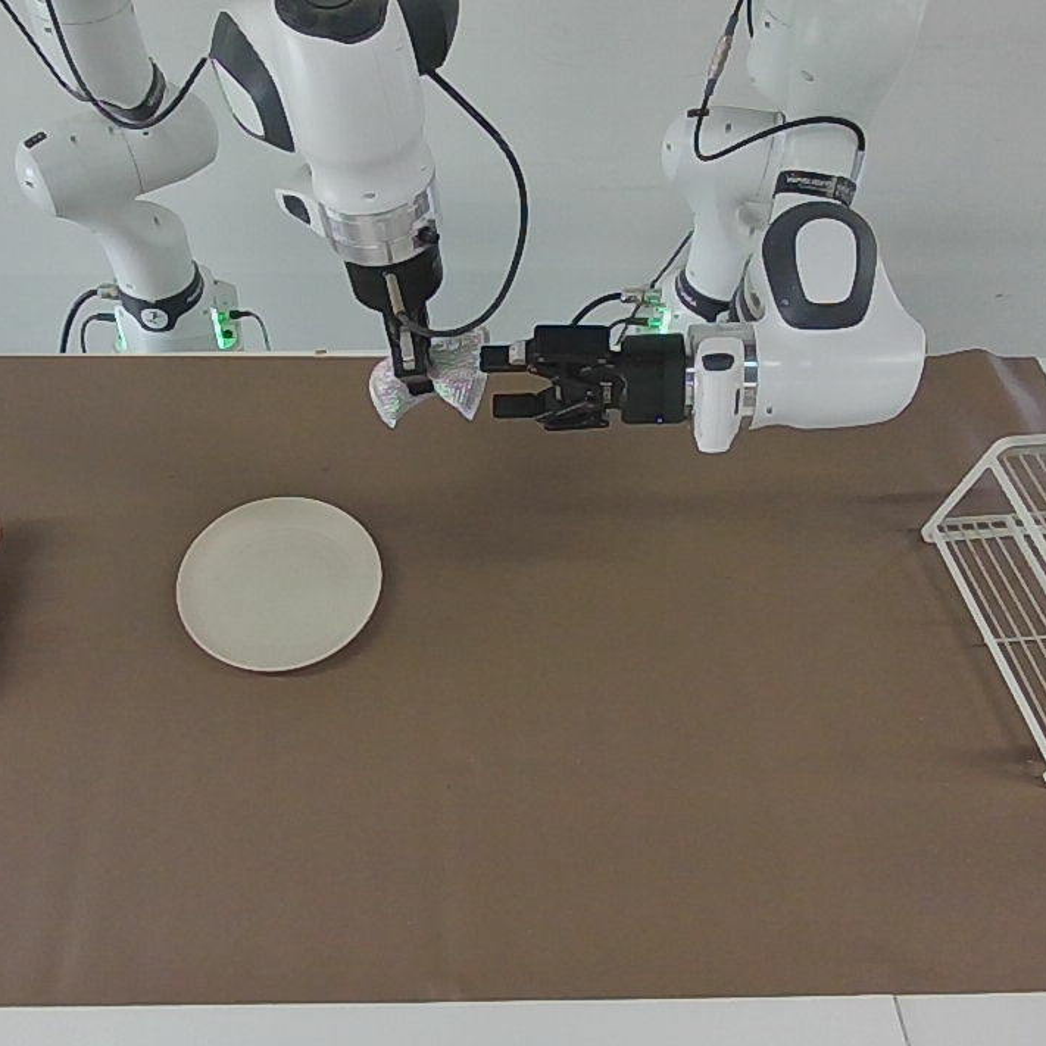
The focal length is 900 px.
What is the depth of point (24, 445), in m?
1.141
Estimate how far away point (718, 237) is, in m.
1.214
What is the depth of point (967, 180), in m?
1.770
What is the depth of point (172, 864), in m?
0.850
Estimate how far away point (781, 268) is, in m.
0.699
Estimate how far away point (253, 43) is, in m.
0.583
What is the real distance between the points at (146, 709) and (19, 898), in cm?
20.3
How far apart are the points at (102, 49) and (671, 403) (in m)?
0.737
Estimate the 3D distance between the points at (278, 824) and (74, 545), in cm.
42.2
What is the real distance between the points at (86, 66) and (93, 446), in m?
0.434
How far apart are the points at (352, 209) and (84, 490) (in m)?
0.642
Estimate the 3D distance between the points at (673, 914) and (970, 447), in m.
0.725
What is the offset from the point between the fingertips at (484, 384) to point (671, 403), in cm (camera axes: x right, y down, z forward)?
14.7, 2.4, -5.4
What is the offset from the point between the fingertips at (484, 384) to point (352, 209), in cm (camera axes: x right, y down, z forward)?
-9.7, -9.2, -16.5
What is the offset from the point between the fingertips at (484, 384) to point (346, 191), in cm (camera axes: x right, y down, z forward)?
-10.0, -10.1, -17.4
